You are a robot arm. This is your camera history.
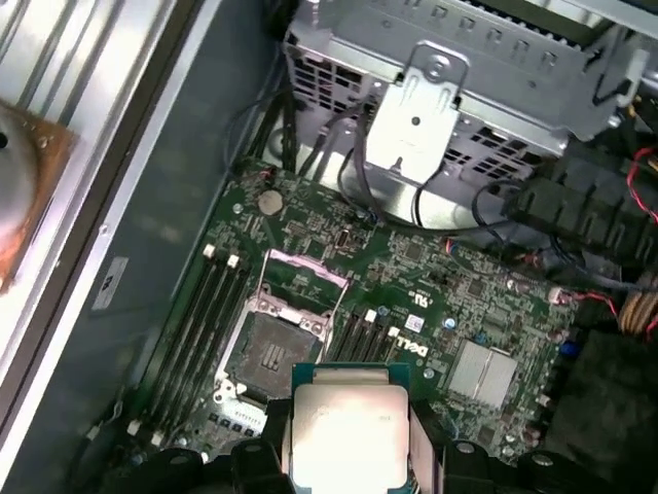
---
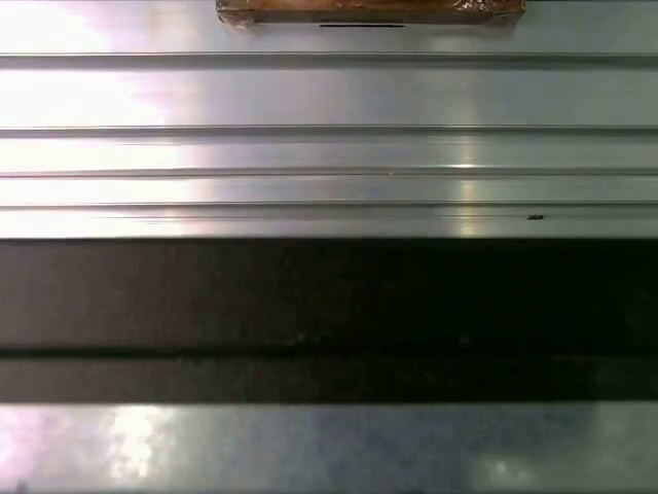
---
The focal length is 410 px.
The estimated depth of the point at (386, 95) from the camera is 211 mm.
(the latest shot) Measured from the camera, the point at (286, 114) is 210 mm away.
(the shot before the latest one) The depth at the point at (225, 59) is 238 mm.
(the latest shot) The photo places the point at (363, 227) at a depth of 214 mm.
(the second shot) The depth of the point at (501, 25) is 212 mm.
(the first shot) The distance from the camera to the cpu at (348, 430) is 148 mm.
